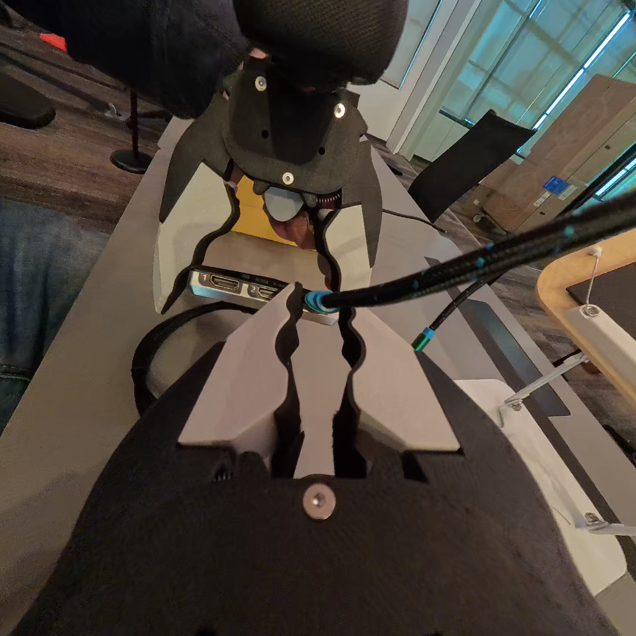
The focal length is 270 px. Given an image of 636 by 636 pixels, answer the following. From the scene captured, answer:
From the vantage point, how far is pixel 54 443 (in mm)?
185

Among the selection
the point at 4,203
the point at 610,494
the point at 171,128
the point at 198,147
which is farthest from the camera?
the point at 171,128

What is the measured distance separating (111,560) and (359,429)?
5.3 cm

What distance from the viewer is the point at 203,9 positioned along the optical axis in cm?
17.1

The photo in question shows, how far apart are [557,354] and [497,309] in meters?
2.16

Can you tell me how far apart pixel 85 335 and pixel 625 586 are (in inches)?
23.40

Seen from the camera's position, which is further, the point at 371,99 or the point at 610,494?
the point at 371,99

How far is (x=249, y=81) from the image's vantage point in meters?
0.13

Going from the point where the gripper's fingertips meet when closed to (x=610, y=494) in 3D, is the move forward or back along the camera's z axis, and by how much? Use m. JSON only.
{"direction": "forward", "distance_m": 0.206}

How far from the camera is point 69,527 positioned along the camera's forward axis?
164 millimetres

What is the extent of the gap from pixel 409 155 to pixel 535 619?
5.78 metres

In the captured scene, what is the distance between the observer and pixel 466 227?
345.7cm

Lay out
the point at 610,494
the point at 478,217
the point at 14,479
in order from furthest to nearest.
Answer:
the point at 478,217 > the point at 610,494 > the point at 14,479

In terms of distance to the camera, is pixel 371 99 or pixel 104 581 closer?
pixel 104 581

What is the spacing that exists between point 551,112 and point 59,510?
709.4 cm

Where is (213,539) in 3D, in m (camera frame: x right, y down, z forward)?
(-0.017, 0.037, 0.045)

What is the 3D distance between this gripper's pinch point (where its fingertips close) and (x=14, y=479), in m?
0.22

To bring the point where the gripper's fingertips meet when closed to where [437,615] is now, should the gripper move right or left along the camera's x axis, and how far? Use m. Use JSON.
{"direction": "right", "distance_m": 0.017}

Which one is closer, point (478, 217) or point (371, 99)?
point (478, 217)

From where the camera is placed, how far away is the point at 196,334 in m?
0.28

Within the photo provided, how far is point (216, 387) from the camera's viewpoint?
7.7 centimetres

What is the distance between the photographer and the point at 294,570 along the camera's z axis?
41 millimetres

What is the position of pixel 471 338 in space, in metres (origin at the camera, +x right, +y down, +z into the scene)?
(0.276, 0.037, 0.480)

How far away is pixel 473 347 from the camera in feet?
1.52

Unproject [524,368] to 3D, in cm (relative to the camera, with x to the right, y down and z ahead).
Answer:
(37.5, 9.2, 48.3)

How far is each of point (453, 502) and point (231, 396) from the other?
2.24 inches

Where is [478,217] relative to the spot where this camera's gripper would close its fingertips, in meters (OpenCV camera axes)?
(2.198, -1.360, 3.510)
